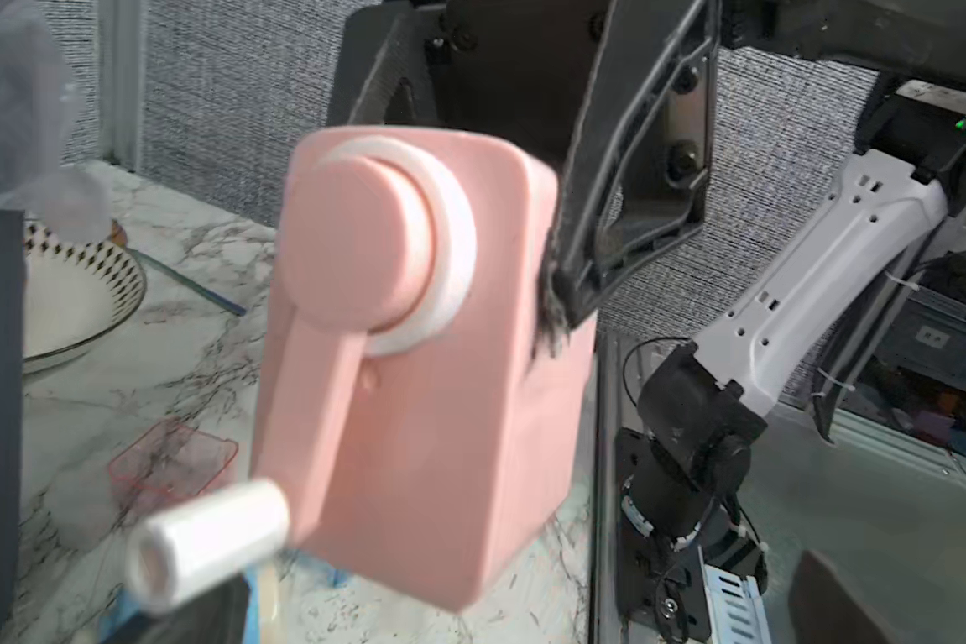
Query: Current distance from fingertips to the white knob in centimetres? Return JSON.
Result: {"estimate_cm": 4.8}
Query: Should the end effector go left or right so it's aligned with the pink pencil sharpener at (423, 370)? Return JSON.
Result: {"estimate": "left"}
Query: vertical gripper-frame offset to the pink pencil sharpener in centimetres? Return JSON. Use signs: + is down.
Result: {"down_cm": -3.0}
